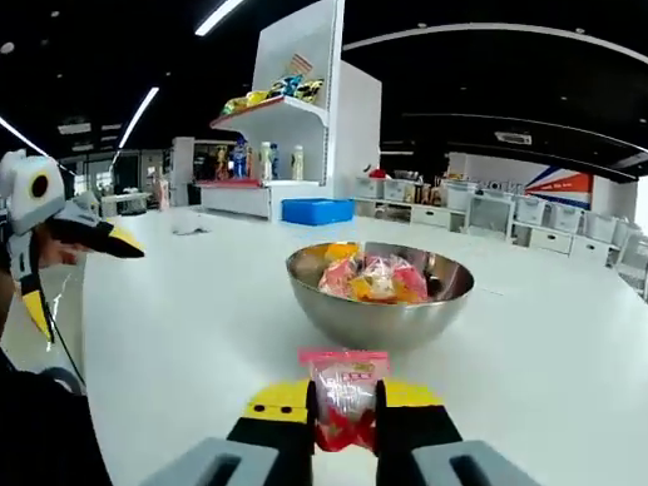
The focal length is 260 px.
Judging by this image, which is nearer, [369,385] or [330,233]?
[369,385]

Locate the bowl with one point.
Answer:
(380, 299)

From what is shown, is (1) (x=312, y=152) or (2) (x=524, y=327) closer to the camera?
(2) (x=524, y=327)

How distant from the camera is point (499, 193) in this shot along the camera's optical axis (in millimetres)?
1876

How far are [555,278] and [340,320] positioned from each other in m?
0.641

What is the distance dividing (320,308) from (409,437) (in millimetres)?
159

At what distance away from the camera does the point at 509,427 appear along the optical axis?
5.40 inches

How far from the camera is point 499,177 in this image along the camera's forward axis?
22.142 ft

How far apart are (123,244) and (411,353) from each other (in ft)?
1.085

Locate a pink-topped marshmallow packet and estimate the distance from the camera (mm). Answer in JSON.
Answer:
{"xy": [346, 380], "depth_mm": 101}

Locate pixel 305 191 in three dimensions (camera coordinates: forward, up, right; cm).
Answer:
(119.9, 23.9, -8.7)

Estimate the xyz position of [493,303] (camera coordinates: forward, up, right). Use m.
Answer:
(0.370, -0.101, 0.283)

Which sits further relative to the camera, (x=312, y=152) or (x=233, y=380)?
(x=312, y=152)

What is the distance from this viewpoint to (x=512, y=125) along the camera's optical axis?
172.49 inches

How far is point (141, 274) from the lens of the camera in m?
0.442

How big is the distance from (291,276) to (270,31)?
1.940m

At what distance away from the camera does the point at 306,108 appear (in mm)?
1090

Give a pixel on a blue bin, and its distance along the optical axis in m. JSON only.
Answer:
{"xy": [317, 211], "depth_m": 0.994}

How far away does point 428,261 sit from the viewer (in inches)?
12.81

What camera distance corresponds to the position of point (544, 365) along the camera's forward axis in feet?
0.661
